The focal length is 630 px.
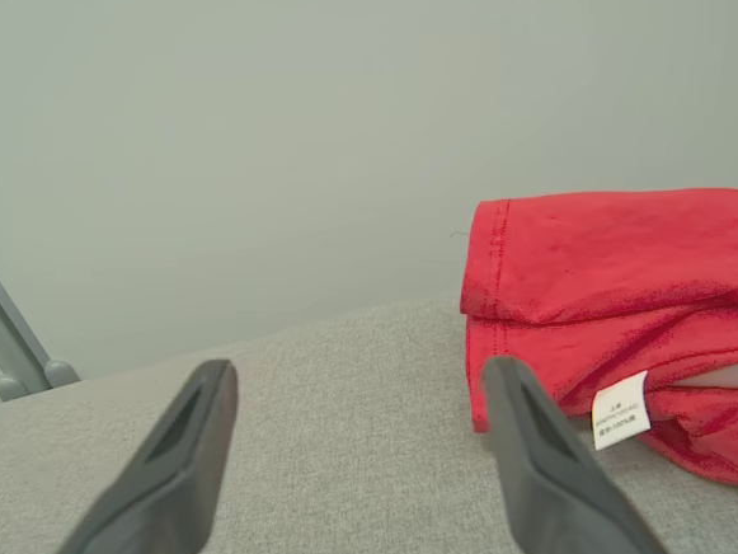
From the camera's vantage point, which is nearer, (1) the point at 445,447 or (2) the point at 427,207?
(1) the point at 445,447

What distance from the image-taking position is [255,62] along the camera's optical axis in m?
0.654

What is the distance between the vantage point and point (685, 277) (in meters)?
0.261

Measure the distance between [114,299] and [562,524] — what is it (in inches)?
30.34

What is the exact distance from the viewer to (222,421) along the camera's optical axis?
0.093 m

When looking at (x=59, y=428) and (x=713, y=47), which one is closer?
(x=59, y=428)

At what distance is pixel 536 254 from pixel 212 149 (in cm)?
48.2

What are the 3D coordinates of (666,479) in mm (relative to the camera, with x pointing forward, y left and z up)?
(245, -117, -80)

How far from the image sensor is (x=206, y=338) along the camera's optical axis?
79.6 centimetres

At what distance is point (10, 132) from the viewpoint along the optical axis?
2.219 ft

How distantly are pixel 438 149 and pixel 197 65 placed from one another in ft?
0.881

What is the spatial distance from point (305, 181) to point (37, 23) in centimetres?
31.3

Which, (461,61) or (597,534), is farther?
(461,61)

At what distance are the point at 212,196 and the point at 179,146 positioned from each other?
64mm

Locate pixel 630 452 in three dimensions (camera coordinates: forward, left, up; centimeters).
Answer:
(26.1, -10.9, -7.4)

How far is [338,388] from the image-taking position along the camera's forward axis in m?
0.353

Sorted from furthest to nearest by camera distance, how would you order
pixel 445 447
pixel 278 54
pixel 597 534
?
pixel 278 54, pixel 445 447, pixel 597 534

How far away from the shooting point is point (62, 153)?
688 mm

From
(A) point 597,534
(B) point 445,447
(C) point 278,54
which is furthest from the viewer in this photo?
(C) point 278,54

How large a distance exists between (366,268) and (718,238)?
1.673 ft

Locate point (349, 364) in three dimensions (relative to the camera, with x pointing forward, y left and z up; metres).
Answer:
(0.373, 0.011, -0.053)

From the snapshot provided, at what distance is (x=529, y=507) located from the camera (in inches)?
3.32

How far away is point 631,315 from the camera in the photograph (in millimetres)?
269
